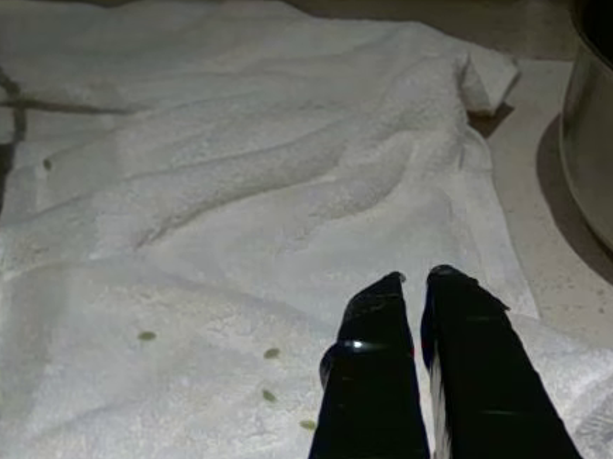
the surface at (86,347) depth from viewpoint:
42.0 cm.
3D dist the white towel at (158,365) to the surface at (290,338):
6.1 cm.
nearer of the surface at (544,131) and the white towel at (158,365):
The white towel at (158,365).
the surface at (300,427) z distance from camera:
37.3 cm.
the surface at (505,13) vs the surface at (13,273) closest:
The surface at (13,273).
